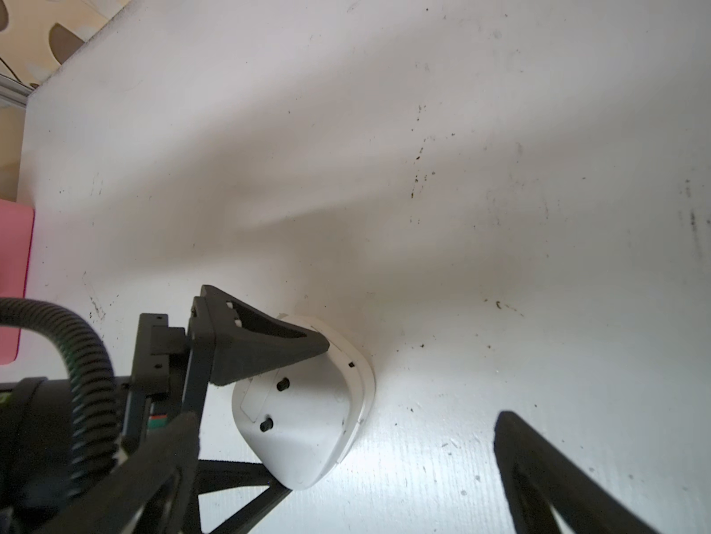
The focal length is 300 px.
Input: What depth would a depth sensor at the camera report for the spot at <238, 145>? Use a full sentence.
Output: The spot at <238, 145> appears at a camera distance of 29.2 cm.
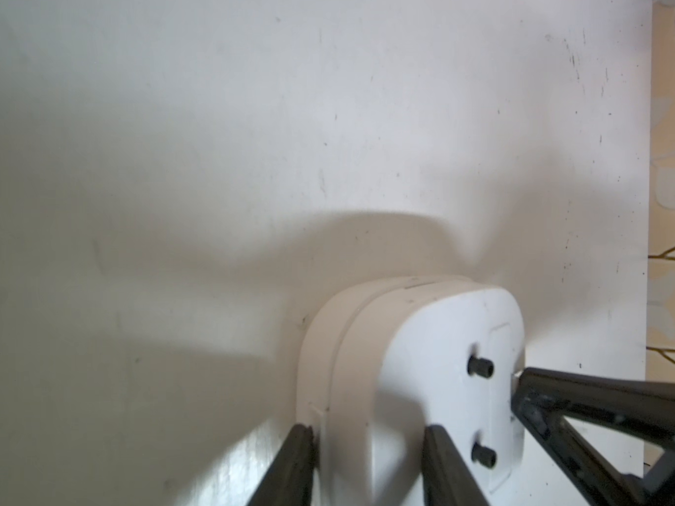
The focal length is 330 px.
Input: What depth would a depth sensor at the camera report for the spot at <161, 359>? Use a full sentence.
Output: The spot at <161, 359> appears at a camera distance of 8.9 cm.
